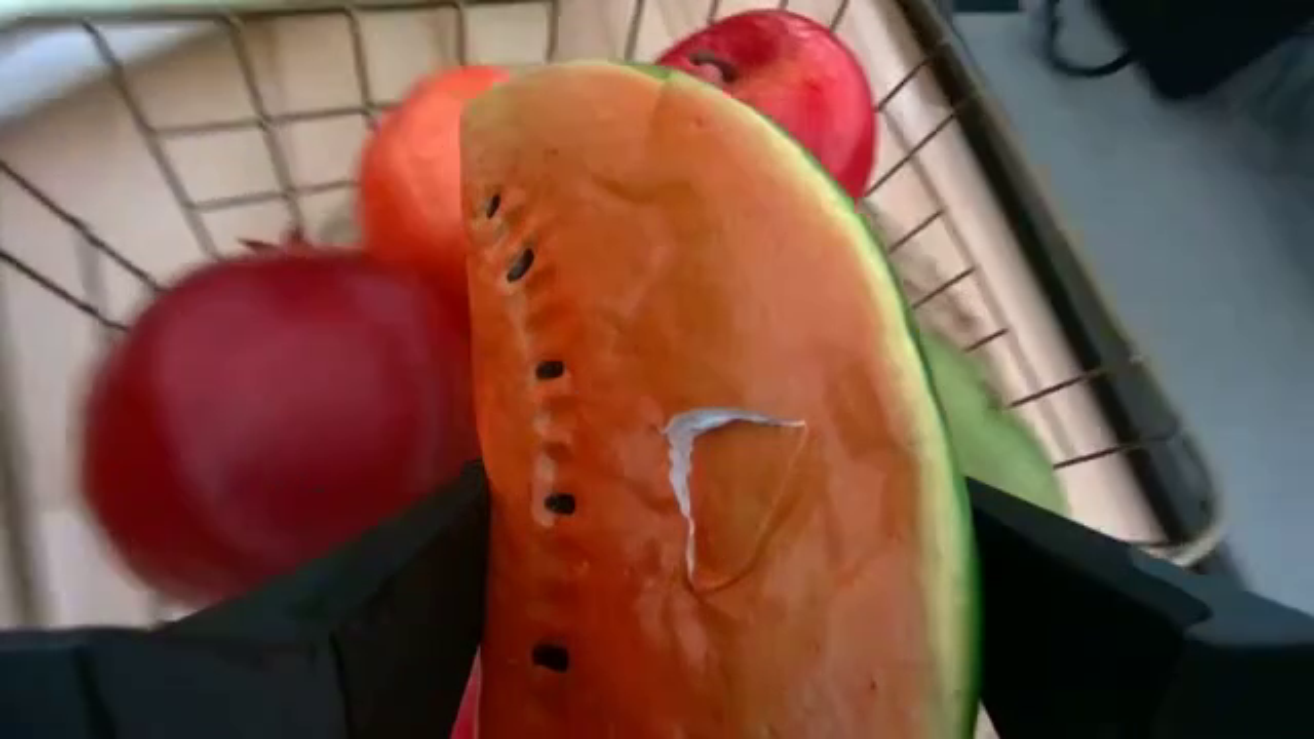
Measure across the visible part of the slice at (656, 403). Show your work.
True span ≈ 6.1 cm
Edges: (476, 410), (932, 394)
Span in pixels = √((932 − 476)² + (410 − 394)²) = 456 px
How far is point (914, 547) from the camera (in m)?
0.070
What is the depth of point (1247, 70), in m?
2.092
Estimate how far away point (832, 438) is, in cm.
7.5
